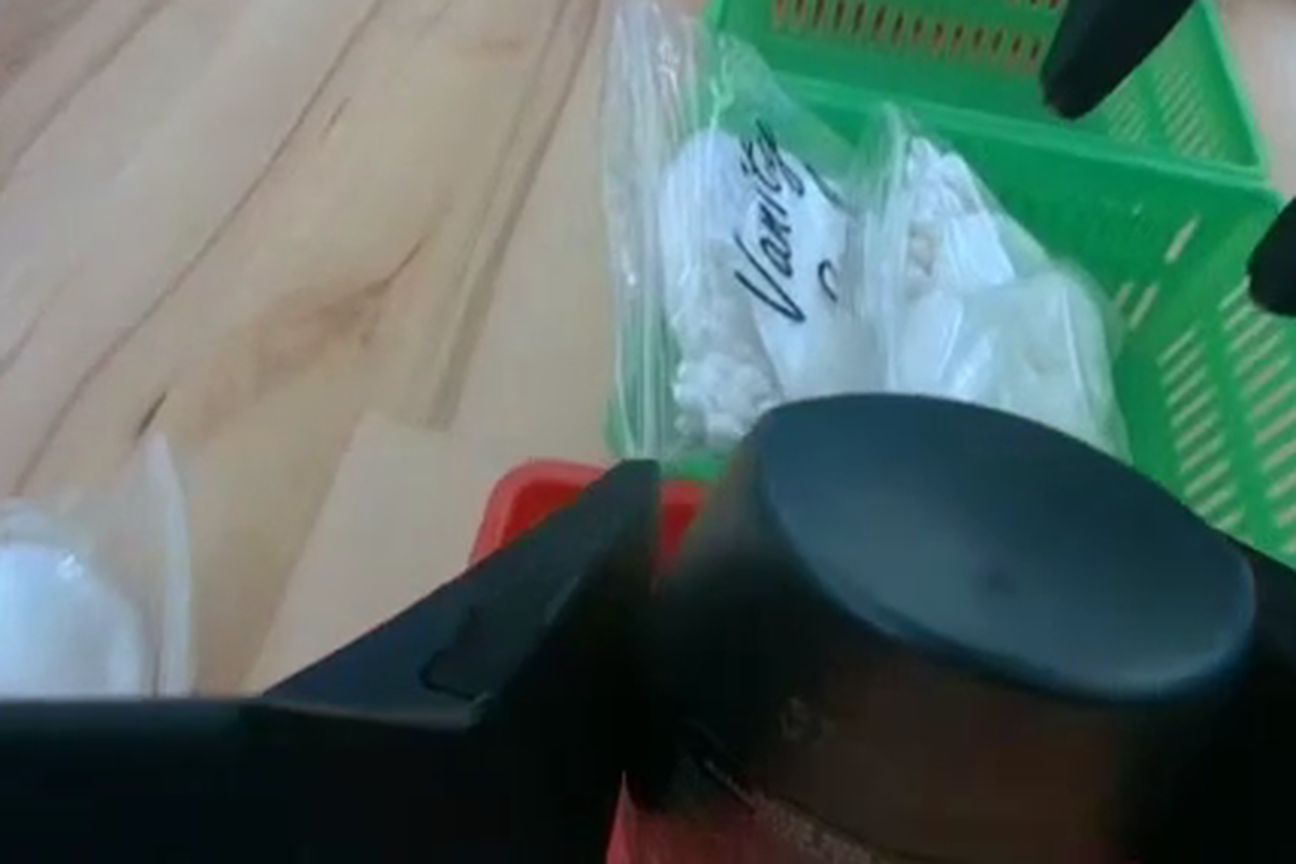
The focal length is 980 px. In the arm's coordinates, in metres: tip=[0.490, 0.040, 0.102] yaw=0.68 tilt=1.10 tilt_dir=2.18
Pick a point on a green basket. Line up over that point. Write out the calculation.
Green basket: at (1255, 354)
Going straight down, the gripper lands at: (755, 807)
Error right in the image: about 0.115 m
Error up in the image: about 0.094 m
Image right, in the arm's axes = (cos(yaw), sin(yaw)) = (cos(0.68), sin(0.68)) = (0.778, 0.629)
Image up, in the arm's axes = (-sin(yaw), cos(yaw)) = (-0.629, 0.778)
Move = error right * image right + error up * image up = 0.115 * (0.778, 0.629) + 0.094 * (-0.629, 0.778) = (0.030, 0.145) m
Target = tip + move = (0.490, 0.040) + (0.030, 0.145) = (0.520, 0.185) m
Distance to move = sqrt(0.030^2 + 0.145^2) = 0.148 m
Lined up already (within 0.02 m)? 0.148 >= 0.02, so no
